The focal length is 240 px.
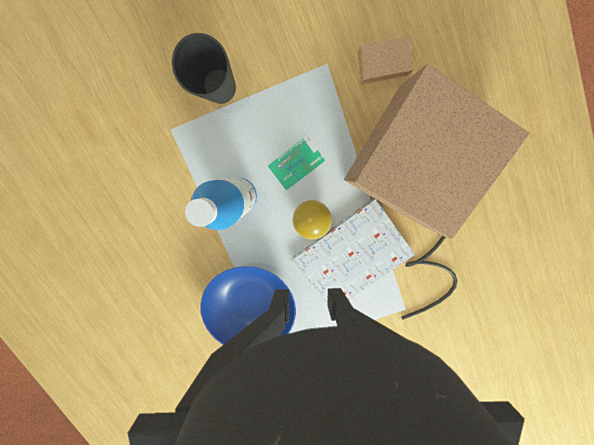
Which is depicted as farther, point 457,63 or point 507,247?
point 507,247

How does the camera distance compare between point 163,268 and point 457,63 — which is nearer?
point 457,63

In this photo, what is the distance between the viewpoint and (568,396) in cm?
52.6

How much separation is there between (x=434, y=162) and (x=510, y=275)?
316mm

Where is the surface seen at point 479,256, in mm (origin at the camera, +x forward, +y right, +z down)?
(458, 345, 64)

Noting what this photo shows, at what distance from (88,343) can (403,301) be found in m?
0.65

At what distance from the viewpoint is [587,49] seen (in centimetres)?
107.0

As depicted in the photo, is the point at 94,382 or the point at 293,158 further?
the point at 94,382

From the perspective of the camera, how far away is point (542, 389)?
522mm

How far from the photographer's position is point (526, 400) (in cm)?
52.8

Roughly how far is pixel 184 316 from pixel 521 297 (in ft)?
2.19

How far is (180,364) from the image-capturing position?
0.51 meters

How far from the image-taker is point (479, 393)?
0.52 metres

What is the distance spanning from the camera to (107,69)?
15.40 inches

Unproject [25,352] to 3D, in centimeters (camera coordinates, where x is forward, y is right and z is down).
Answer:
(50.4, -56.5, 27.1)

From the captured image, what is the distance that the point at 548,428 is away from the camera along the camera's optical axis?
544 mm

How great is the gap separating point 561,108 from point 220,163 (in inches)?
22.83
